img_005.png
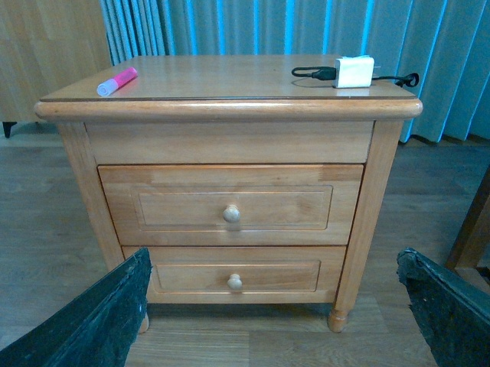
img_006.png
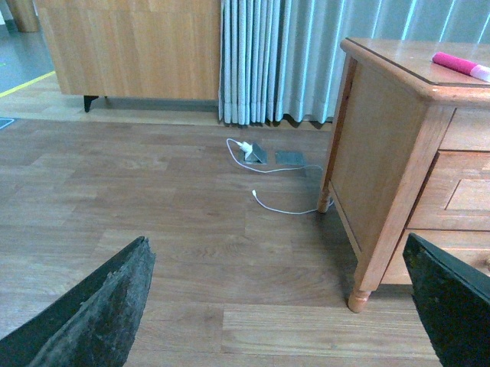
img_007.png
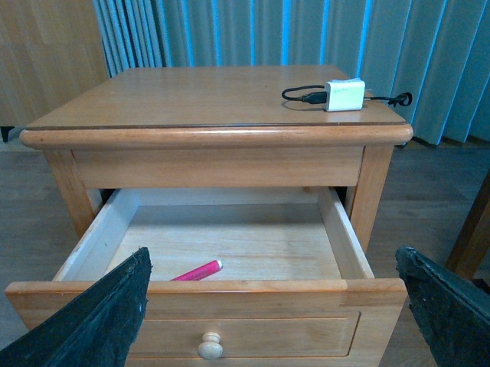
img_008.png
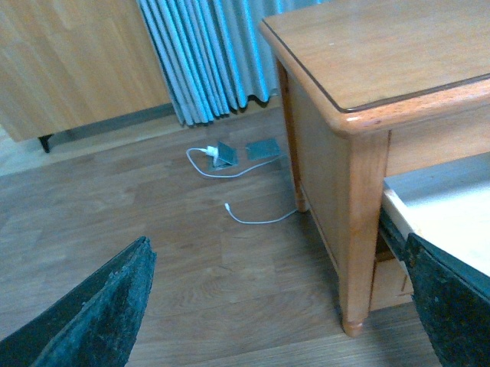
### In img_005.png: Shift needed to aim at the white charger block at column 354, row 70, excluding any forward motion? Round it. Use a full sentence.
To center the white charger block at column 354, row 70 on the tool axis, the gripper moves 14 cm to the right and 0 cm up.

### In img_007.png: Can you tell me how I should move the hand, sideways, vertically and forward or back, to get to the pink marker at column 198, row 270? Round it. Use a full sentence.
Relative to the jaws and in their own frame, the pink marker at column 198, row 270 is 7 cm to the left, 24 cm down and 23 cm forward.

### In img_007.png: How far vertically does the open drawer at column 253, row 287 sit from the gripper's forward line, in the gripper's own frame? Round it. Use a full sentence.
Measured in the wrist cam image, the open drawer at column 253, row 287's vertical distance from the end effector's aim line is 15 cm down.

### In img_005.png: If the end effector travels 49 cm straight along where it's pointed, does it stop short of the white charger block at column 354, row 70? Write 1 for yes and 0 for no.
0

